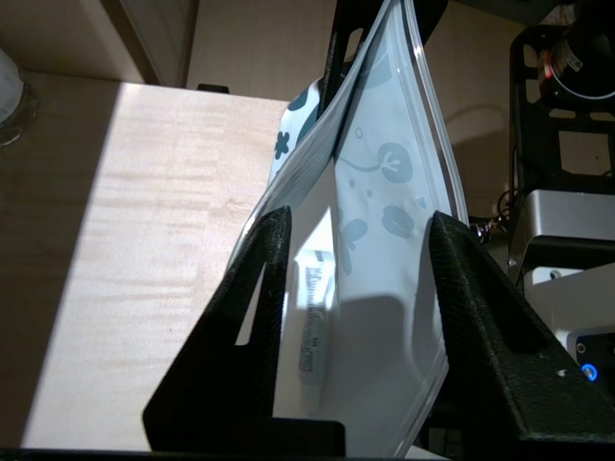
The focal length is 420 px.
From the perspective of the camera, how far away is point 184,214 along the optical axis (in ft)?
0.914

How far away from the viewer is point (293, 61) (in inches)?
47.49

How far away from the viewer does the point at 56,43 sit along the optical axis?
0.275m

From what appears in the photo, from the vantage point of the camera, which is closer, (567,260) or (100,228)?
(100,228)

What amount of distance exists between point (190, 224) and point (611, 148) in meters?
0.465

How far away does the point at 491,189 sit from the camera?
113.5cm

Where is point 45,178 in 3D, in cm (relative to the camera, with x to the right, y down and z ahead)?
(-17.4, -3.5, 28.4)

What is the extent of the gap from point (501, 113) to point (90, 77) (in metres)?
1.178

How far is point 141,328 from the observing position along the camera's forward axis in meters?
0.257

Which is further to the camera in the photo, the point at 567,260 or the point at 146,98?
the point at 567,260

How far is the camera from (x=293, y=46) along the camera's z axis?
1.220m

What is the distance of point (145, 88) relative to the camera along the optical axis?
305 mm

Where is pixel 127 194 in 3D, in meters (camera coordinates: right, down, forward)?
(-0.119, -0.024, 0.282)

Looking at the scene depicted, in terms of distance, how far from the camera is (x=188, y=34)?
116.1 cm

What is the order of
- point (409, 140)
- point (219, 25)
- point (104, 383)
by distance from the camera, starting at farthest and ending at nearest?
point (219, 25)
point (104, 383)
point (409, 140)

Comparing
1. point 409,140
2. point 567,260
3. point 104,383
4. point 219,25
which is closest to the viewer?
point 409,140

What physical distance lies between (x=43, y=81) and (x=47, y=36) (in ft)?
0.148

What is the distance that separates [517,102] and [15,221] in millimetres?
499

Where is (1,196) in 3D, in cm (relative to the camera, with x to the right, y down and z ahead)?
(-19.9, -2.2, 28.0)

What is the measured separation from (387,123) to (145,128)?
0.711ft

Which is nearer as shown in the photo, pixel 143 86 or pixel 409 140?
pixel 409 140

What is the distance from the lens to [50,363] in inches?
9.83

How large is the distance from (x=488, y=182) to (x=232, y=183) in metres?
1.025
